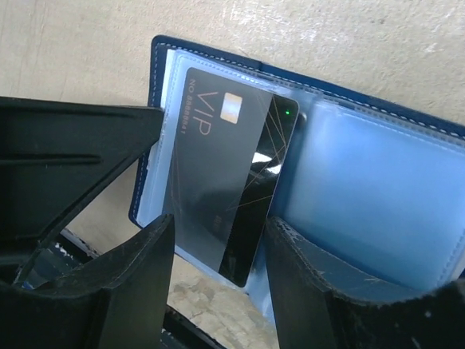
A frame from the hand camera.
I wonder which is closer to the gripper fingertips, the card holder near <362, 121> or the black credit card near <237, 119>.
The black credit card.
